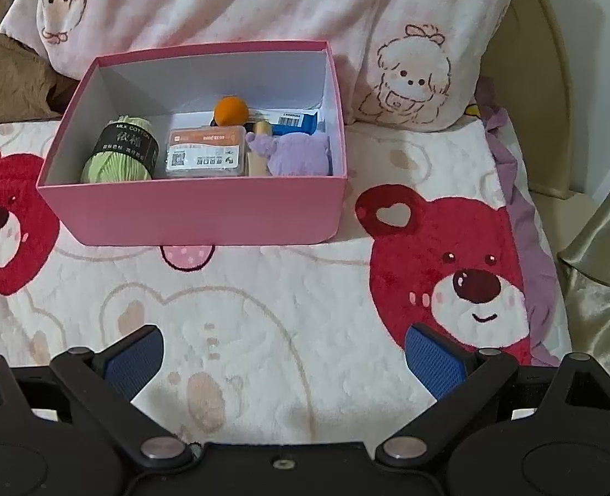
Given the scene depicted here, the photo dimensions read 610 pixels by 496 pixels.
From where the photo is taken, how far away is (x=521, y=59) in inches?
21.12

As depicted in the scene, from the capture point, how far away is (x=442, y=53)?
1.362ft

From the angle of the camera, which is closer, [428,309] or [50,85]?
[428,309]

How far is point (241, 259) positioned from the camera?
0.393 meters

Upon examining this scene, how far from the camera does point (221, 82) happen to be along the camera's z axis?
45.1 cm

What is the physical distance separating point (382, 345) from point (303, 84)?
0.312 meters

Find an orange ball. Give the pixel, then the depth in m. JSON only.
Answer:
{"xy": [232, 110], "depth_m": 0.430}

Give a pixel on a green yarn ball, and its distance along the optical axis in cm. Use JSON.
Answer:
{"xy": [121, 156], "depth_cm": 36.6}

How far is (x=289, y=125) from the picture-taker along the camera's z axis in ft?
1.499

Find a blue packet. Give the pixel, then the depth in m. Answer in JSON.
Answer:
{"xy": [297, 120], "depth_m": 0.460}

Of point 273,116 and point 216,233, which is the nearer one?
point 216,233

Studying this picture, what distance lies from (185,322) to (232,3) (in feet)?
1.191

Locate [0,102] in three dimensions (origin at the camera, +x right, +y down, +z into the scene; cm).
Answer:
(-45.1, -21.4, 45.1)

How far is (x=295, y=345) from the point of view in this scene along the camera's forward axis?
347 mm

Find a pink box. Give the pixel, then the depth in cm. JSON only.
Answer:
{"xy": [201, 214], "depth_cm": 35.1}

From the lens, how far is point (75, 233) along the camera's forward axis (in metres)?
0.370

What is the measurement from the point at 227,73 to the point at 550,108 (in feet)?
1.831

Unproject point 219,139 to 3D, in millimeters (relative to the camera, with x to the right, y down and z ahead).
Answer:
(-90, -115, 416)

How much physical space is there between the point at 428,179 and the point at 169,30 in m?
0.361

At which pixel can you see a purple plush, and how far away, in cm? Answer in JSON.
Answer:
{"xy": [297, 156], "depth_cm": 38.4}

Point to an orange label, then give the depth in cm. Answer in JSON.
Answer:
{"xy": [206, 153], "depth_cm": 41.1}

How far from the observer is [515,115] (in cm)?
61.6

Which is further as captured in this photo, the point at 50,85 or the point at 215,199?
the point at 50,85
